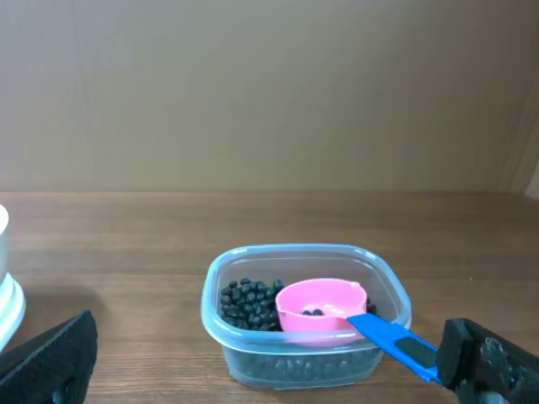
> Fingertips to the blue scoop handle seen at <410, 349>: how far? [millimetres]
approx. 153 mm
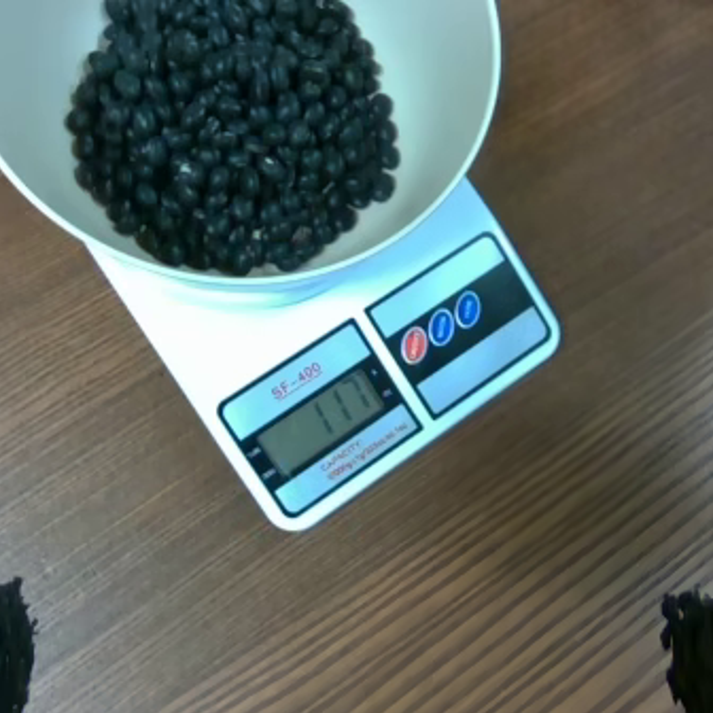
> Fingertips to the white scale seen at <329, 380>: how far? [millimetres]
approx. 192 mm
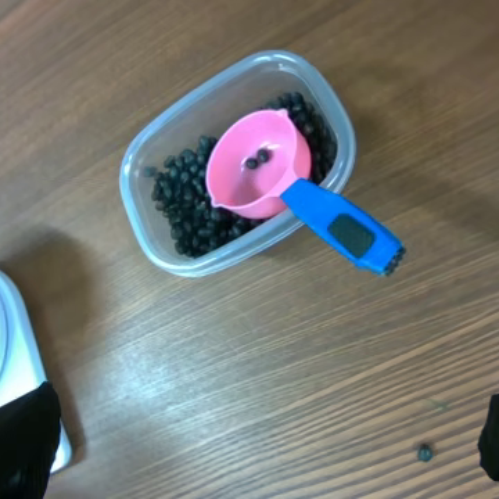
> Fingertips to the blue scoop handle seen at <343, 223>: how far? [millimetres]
approx. 161 mm
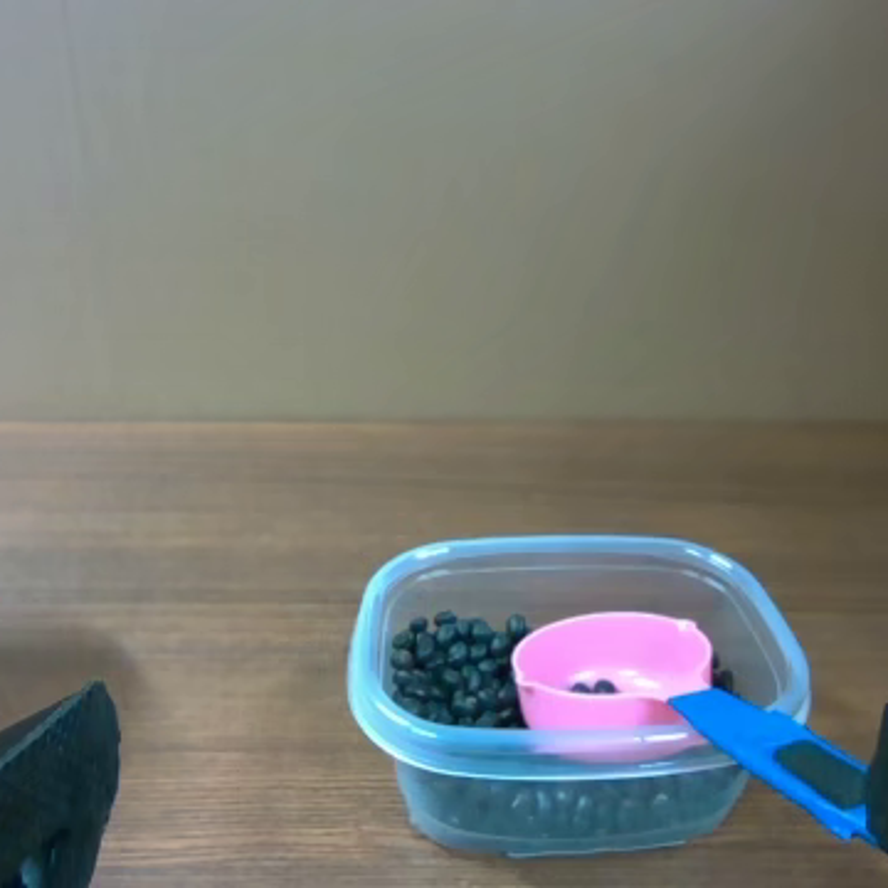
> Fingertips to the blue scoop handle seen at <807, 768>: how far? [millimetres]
approx. 153 mm
